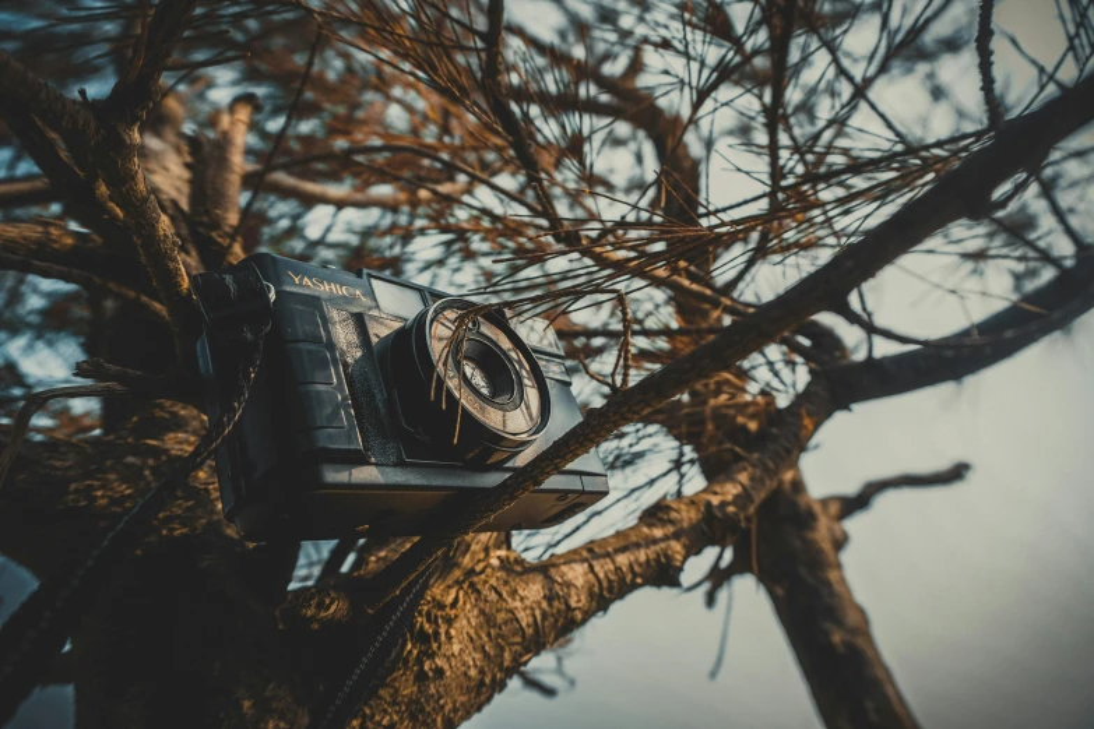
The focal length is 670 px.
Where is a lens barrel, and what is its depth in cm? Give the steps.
Location: (467, 383)
Opposite edges: (404, 324), (531, 443)
Apparent size = √((531 − 404)² + (443 − 324)²) = 174 px
Actual size ≈ 5.6 cm
Distance = focal length × actual size ÷ apparent size = 670 × 5.6 ÷ 174 = 21.6 cm
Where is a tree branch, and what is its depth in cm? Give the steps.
Location: (535, 594)
Opposite edges: (363, 715), (825, 418)
Apparent size = √((825 − 363)² + (715 − 418)²) = 549 px
Actual size ≈ 22.1 cm
Distance = focal length × actual size ÷ apparent size = 670 × 22.1 ÷ 549 = 27.0 cm
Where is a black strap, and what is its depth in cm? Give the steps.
Location: (377, 652)
Opposite edges: (331, 728), (435, 562)
Apparent size = √((435 − 331)² + (728 − 562)²) = 196 px
Actual size ≈ 6.1 cm
Distance = focal length × actual size ÷ apparent size = 670 × 6.1 ÷ 196 = 20.9 cm
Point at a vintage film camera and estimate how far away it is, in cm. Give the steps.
Location: (387, 411)
Opposite edges: (208, 397), (577, 422)
Apparent size = √((577 − 208)² + (422 − 397)²) = 370 px
Actual size ≈ 11.6 cm
Distance = focal length × actual size ÷ apparent size = 670 × 11.6 ÷ 370 = 21.0 cm
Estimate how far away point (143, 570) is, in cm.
22.8
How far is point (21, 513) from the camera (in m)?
0.240
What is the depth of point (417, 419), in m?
0.212
